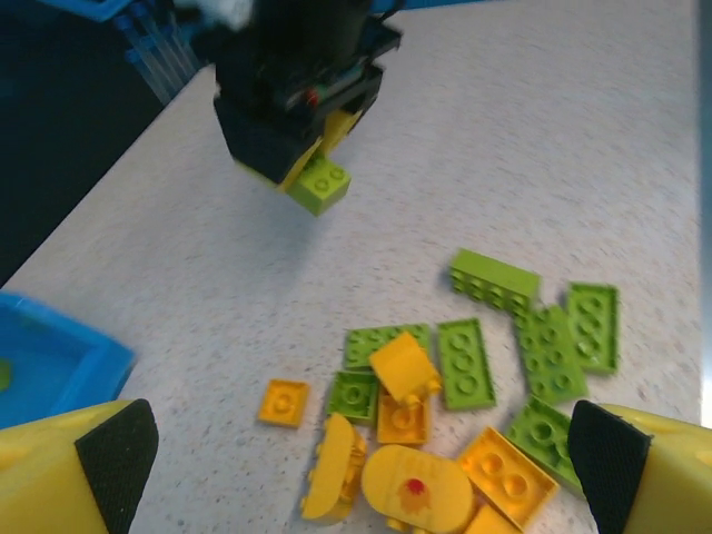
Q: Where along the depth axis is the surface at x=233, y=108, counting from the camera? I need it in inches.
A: About 9.1 in from the camera.
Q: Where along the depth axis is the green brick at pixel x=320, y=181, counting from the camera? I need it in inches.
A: About 11.0 in from the camera.
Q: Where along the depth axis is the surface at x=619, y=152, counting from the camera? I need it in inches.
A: About 15.0 in from the camera.
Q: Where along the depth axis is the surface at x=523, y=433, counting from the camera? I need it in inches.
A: About 10.2 in from the camera.
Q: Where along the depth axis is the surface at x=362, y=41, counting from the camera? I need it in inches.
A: About 8.9 in from the camera.
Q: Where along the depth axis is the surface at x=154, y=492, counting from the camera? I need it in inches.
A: About 12.6 in from the camera.
